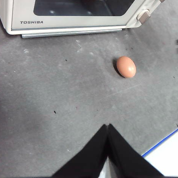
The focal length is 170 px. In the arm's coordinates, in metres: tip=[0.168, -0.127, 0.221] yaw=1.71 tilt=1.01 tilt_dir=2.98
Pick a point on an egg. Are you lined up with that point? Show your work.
Egg: pixel (126, 66)
Spot straight below the gripper: (53, 170)
Error right in the picture: about 0.130 m
Error up in the picture: about 0.235 m
Picture right, in the arm's axes = (cos(yaw), sin(yaw)) = (cos(1.71), sin(1.71)) = (-0.139, 0.990)
Picture up, in the arm's axes = (-sin(yaw), cos(yaw)) = (-0.990, -0.139)
Move = error right * picture right + error up * picture up = 0.130 * (-0.139, 0.990) + 0.235 * (-0.990, -0.139) = (-0.251, 0.096) m
Goal = tip + move = (0.168, -0.127) + (-0.251, 0.096) = (-0.083, -0.031) m
Length of the move = sqrt((-0.251)^2 + 0.096^2) = 0.269 m
Lined up (within 0.02 m)? 0.269 >= 0.02, so no
